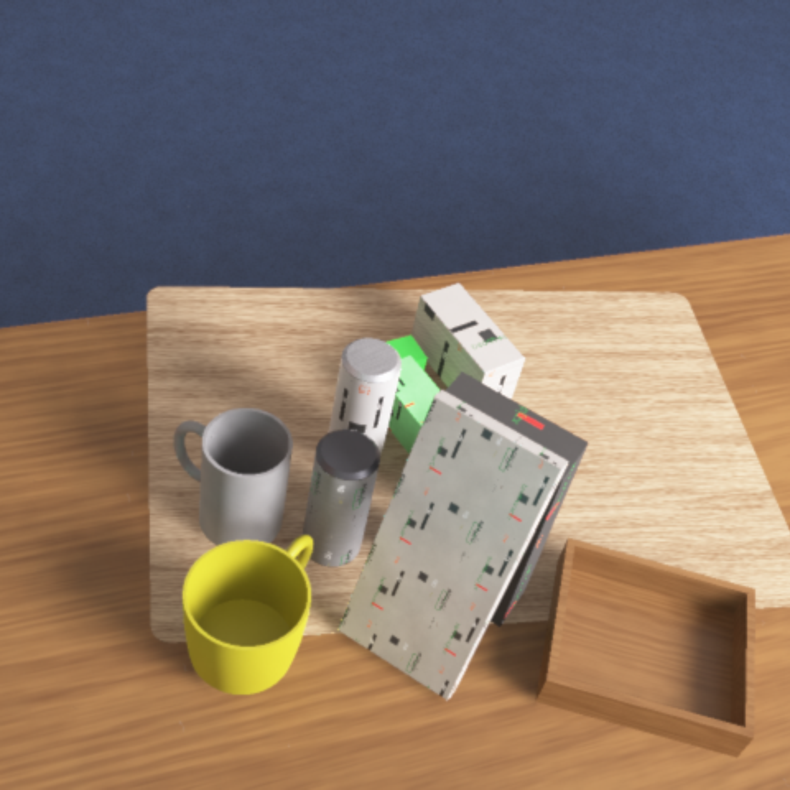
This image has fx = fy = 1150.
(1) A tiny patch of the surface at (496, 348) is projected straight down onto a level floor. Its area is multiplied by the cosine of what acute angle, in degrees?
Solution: 0
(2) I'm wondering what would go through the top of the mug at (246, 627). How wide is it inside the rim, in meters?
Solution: 0.09
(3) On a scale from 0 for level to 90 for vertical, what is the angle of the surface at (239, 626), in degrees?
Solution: 0
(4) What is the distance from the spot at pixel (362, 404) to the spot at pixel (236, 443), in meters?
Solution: 0.12
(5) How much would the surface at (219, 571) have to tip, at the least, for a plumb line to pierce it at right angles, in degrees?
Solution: 87
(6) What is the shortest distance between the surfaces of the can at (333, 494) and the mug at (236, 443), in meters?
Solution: 0.02
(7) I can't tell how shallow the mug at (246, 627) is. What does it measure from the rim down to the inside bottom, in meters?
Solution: 0.08
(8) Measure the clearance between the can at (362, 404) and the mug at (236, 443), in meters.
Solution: 0.07
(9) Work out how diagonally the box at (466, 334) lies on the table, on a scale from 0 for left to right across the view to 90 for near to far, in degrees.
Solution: 58
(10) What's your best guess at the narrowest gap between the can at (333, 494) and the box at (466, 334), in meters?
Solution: 0.19
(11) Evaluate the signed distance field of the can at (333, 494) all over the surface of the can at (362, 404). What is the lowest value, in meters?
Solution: 0.06
